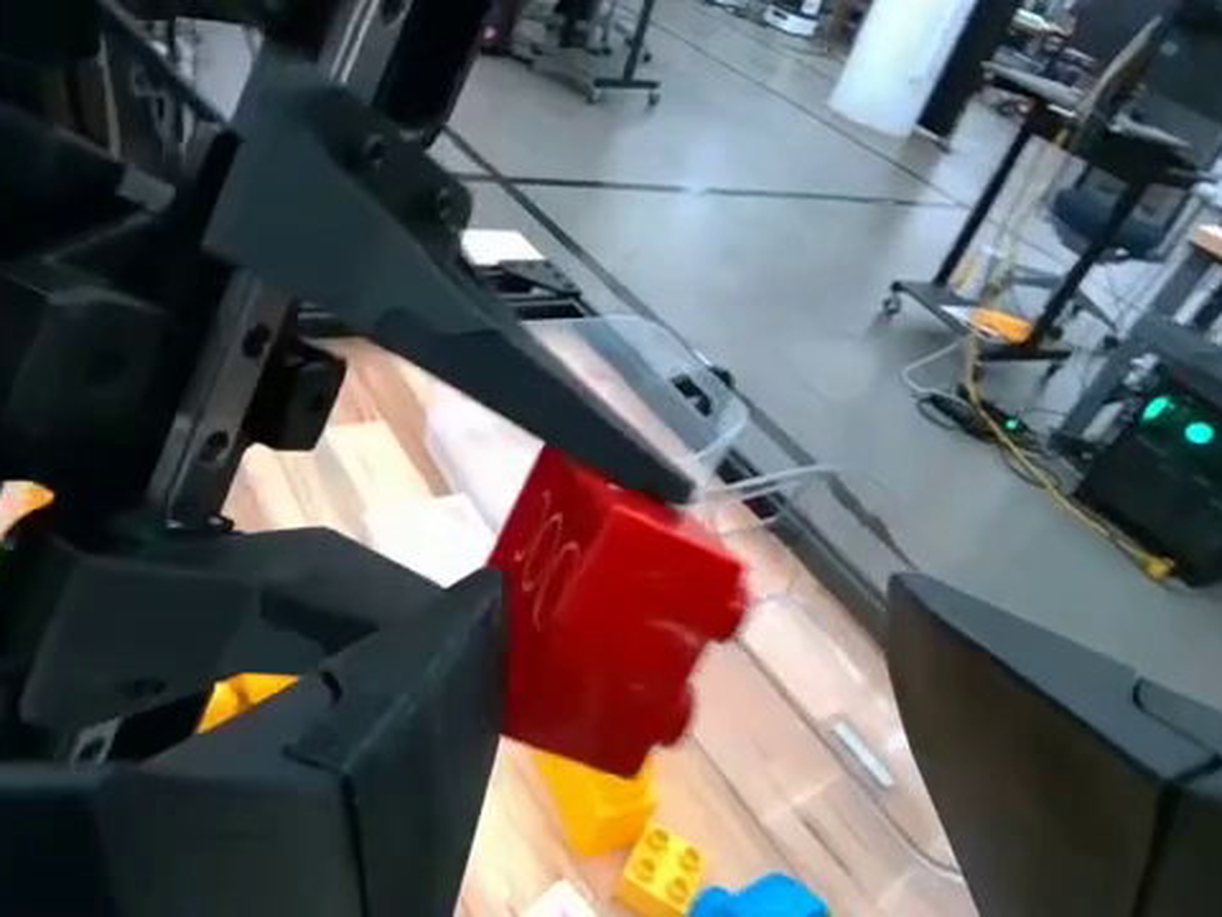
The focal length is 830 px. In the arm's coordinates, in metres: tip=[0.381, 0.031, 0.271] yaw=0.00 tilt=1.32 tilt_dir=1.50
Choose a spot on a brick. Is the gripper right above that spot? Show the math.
Brick: at (612, 615)
Where the gripper would land: (704, 604)
Gap right in the picture ≈ -0.012 m
Gap up in the picture ≈ -0.005 m
Picture right, in the arm's axes = (cos(yaw), sin(yaw)) = (cos(0.00), sin(0.00)) = (1.000, 0.000)
Picture up, in the arm's axes = (-sin(yaw), cos(yaw)) = (0.000, 1.000)
Move = gap right * picture right + gap up * picture up = -0.012 * (1.000, 0.000) + (-0.005) * (0.000, 1.000) = (-0.012, -0.005) m
New position = tip + move = (0.381, 0.031) + (-0.012, -0.005) = (0.369, 0.026) m
Distance to move = sqrt((-0.012)^2 + (-0.005)^2) = 0.013 m
Lined up (within 0.02 m)? 0.013 < 0.02, so yes
